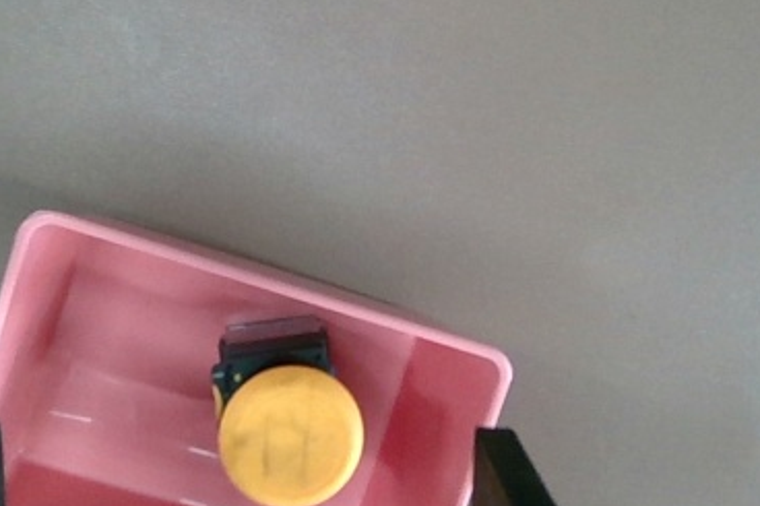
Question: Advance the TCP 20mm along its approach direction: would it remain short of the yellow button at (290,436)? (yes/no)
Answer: Yes

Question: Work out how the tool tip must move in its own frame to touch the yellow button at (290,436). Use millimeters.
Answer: Right by 9mm, down by 20mm, forward by 46mm

